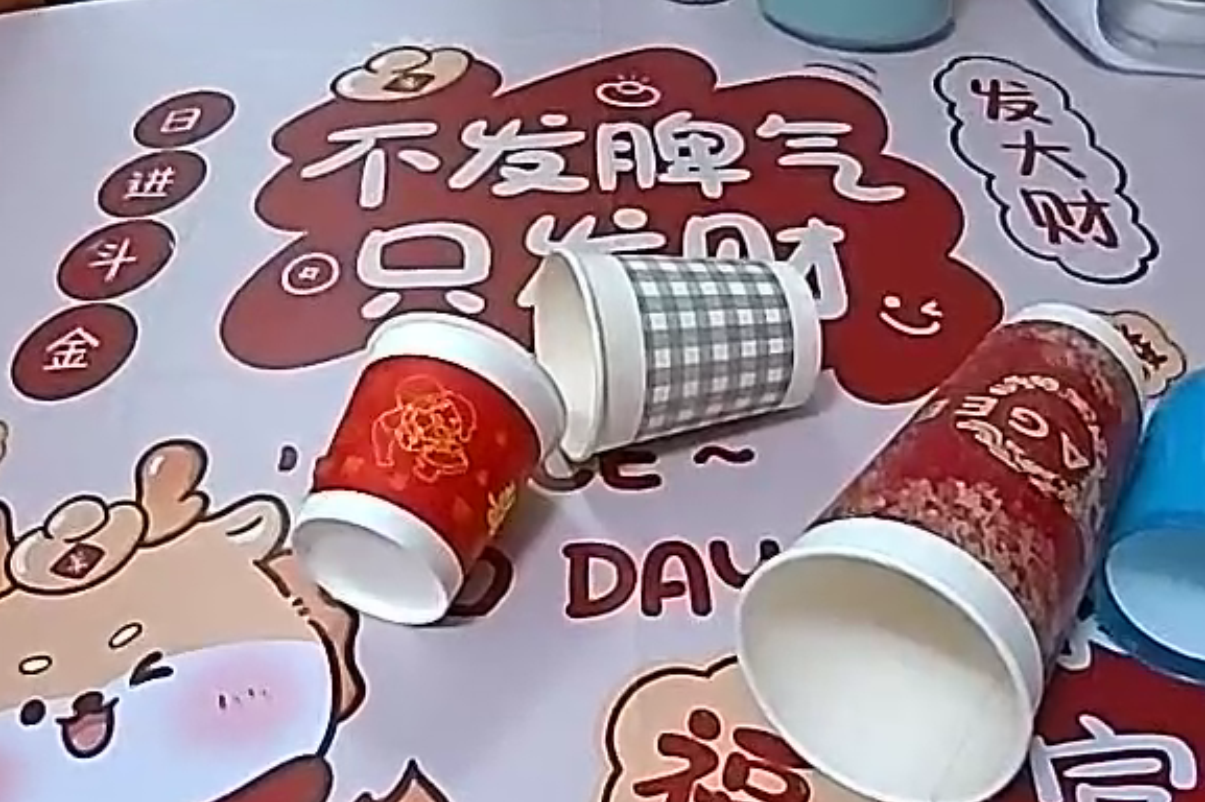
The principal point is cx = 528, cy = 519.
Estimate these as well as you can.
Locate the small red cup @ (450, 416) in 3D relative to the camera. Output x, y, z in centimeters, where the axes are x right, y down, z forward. (-2.4, -3.7, 38.7)
